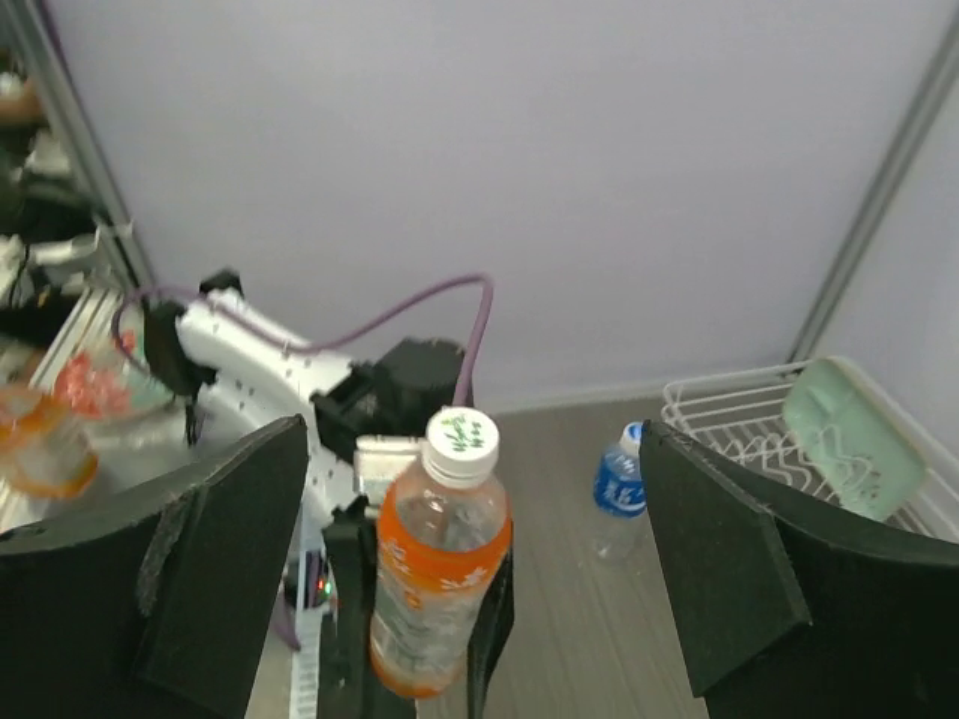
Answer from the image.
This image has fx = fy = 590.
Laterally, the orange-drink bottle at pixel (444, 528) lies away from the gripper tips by 1.3 centimeters to the left.
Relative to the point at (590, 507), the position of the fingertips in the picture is higher.
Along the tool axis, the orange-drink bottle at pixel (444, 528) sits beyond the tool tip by 2.3 centimeters.
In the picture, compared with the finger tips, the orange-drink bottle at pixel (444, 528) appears lower.
